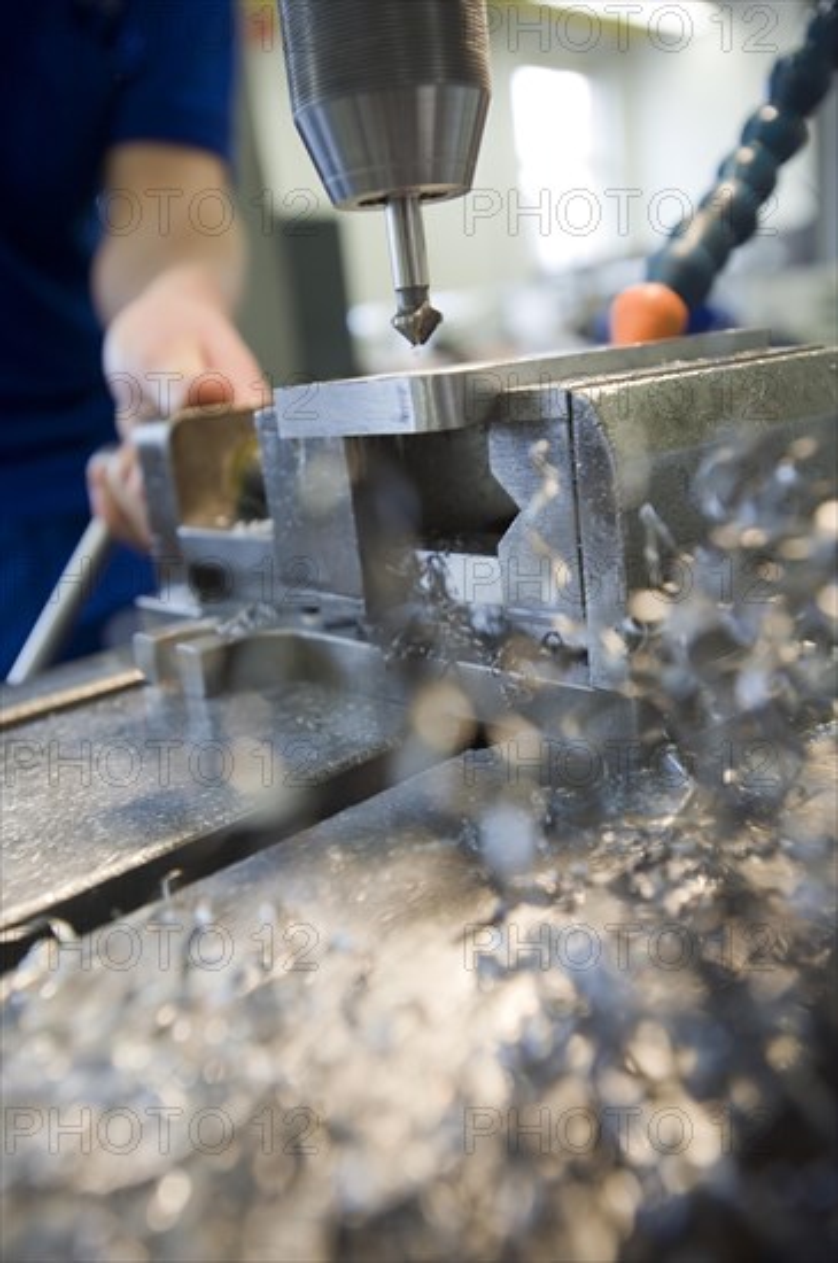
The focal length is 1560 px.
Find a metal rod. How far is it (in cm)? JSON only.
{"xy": [409, 272], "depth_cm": 57.9}
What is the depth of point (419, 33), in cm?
53.0
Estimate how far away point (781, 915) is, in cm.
46.7
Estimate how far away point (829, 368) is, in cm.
59.7
